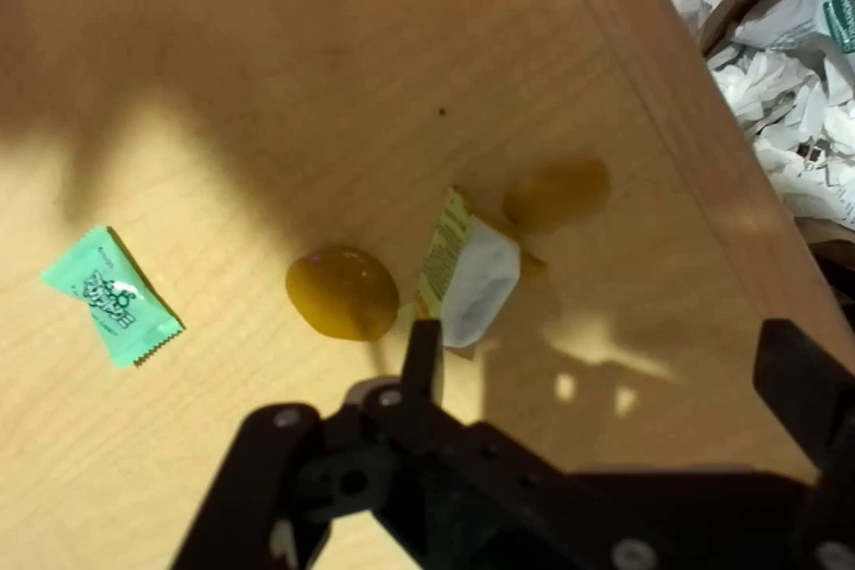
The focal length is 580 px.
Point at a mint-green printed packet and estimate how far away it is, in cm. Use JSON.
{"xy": [116, 297], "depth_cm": 25.4}
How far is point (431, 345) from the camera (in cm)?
13.9
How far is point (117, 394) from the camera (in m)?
0.278
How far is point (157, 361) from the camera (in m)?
0.268
